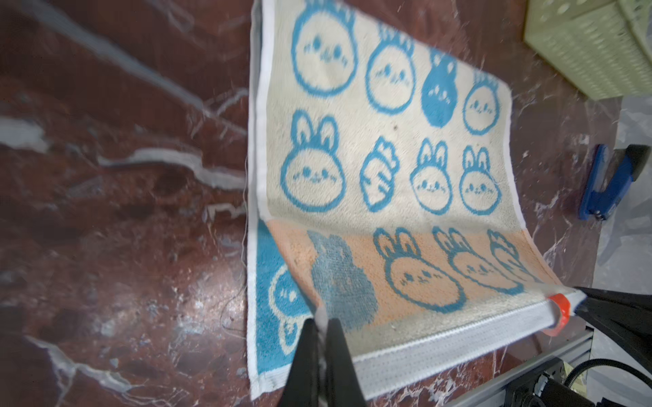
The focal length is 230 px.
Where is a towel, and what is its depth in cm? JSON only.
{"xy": [390, 238], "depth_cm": 17.6}
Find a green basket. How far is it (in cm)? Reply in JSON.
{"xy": [587, 36], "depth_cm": 26.6}
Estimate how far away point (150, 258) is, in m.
0.130
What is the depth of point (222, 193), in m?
0.144
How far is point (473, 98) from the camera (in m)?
0.243
